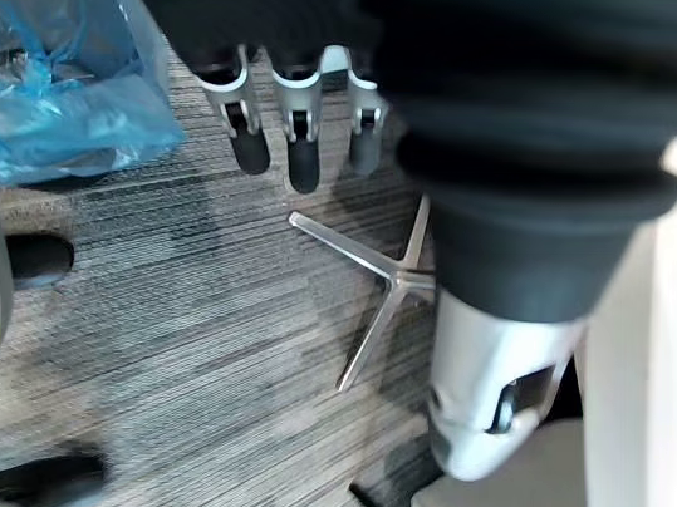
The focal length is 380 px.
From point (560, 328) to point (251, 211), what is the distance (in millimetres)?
610

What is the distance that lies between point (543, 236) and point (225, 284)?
60.7cm

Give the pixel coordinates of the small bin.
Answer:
(38, 89)

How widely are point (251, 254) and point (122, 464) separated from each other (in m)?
0.355

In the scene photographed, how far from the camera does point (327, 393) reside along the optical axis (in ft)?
2.355

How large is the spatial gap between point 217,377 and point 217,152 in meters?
0.362

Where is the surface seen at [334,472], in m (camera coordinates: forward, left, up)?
(0.730, 0.006, -0.418)

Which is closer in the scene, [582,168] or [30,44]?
[582,168]

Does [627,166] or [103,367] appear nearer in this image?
[627,166]

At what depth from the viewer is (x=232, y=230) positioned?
62.4 centimetres

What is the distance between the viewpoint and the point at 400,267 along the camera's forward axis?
696 millimetres

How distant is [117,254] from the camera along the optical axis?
1.786 ft

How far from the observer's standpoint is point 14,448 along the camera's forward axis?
48.5 centimetres

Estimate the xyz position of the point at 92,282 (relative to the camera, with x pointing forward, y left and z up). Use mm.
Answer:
(530, 338, -40)

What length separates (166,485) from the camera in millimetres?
584

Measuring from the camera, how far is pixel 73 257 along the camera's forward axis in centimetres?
51.4

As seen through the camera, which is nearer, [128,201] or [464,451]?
[464,451]

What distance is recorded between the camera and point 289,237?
67.3 cm
